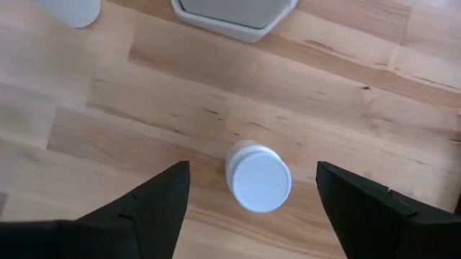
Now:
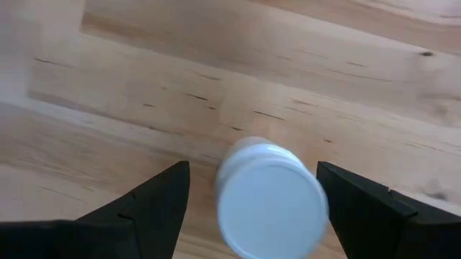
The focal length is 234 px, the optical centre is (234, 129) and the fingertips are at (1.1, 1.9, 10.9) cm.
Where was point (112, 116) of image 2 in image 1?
[147, 122]
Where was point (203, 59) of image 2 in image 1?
[215, 84]
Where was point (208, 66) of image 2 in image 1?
[219, 90]
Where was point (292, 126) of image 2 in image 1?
[275, 134]
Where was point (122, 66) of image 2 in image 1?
[155, 86]
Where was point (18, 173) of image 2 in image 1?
[76, 160]
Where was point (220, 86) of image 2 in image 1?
[226, 104]
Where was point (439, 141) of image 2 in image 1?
[372, 147]
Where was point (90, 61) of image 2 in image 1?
[133, 82]
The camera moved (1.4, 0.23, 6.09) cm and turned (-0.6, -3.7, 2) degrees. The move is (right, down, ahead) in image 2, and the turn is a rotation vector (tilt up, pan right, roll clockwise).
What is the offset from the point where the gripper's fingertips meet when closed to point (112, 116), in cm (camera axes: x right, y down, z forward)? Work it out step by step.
Same point in image 1: (147, 122)
Lens distortion: small
Corrected for the turn = (147, 122) rotated by (0.6, 3.7, -2) degrees = (164, 122)
Shift in x = 164 − 112 = 52 px
Pixels from centre = 164 − 234 = -70 px
Depth = (focal length × move right − pixels from centre × move ahead) ÷ shift = (234 × 1.4 − (-70) × 6.09) ÷ 52 = (327.6 − (-426.3)) ÷ 52 = 753.9 ÷ 52 = 14.5 cm
Right of the camera = (x − centre x) × depth ÷ focal length = (112 − 234) × 14.5 ÷ 234 = -7.6 cm
Down from the camera = (y − centre y) × depth ÷ focal length = (116 − 129) × 14.5 ÷ 234 = -0.8 cm
Offset = (right, down, depth) − fingertips = (-7.6, -0.8, 14.5) − (1.1, 1.9, 10.9) = (-8.7, -2.7, 3.6) cm
Between the fingers? no
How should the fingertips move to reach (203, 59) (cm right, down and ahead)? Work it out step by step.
Same point in image 1: (215, 84)
Lens distortion: small
Corrected for the turn = (215, 84) rotated by (0.6, 3.7, -2) degrees = (229, 82)
Shift in x = 229 − 203 = 26 px
Pixels from centre = 229 − 234 = -5 px
Depth = (focal length × move right − pixels from centre × move ahead) ÷ shift = (234 × 1.4 − (-5) × 6.09) ÷ 26 = (327.6 − (-30.45)) ÷ 26 = 358.05 ÷ 26 = 13.8 cm
Right of the camera = (x − centre x) × depth ÷ focal length = (203 − 234) × 13.8 ÷ 234 = -1.8 cm
Down from the camera = (y − centre y) × depth ÷ focal length = (59 − 129) × 13.8 ÷ 234 = -4.1 cm
Offset = (right, down, depth) − fingertips = (-1.8, -4.1, 13.8) − (1.1, 1.9, 10.9) = (-2.9, -6.0, 2.9) cm
Between the fingers? no
